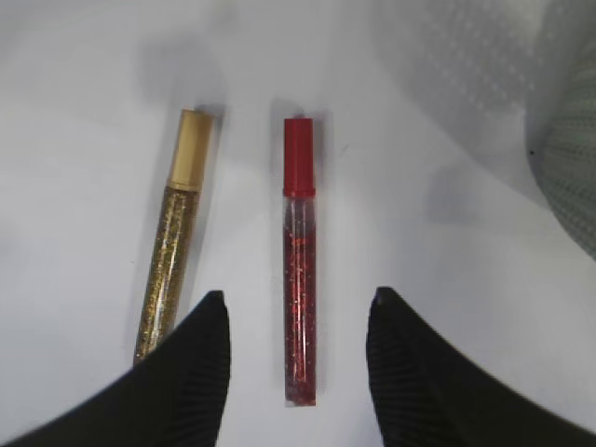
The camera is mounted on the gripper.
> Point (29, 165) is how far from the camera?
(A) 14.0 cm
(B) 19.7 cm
B
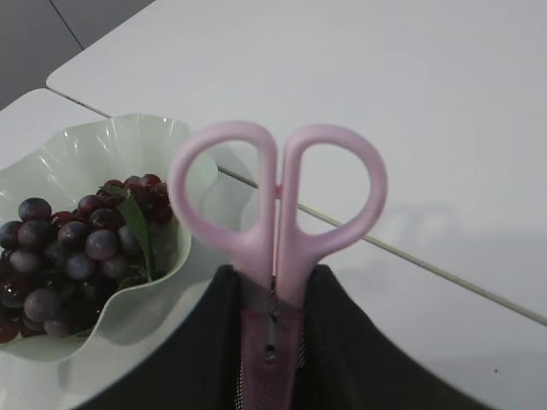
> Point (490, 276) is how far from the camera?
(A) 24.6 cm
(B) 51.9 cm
A
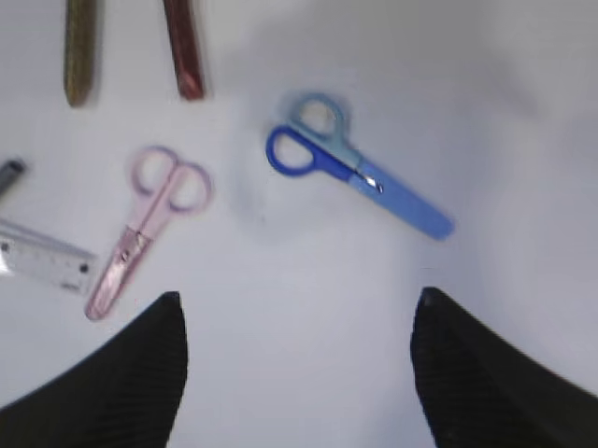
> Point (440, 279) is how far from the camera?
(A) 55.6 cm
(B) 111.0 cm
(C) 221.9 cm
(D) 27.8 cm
D
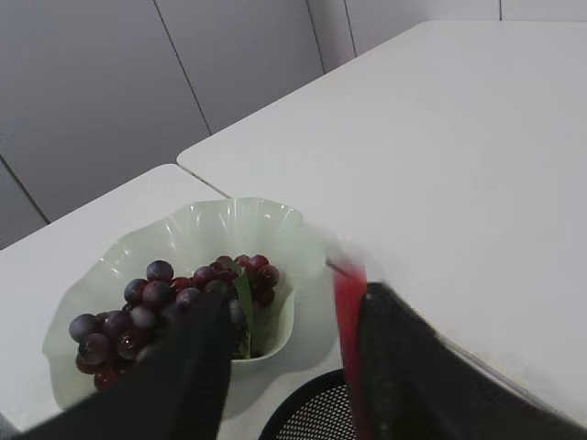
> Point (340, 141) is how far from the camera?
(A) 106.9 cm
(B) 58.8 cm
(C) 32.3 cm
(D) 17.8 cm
B
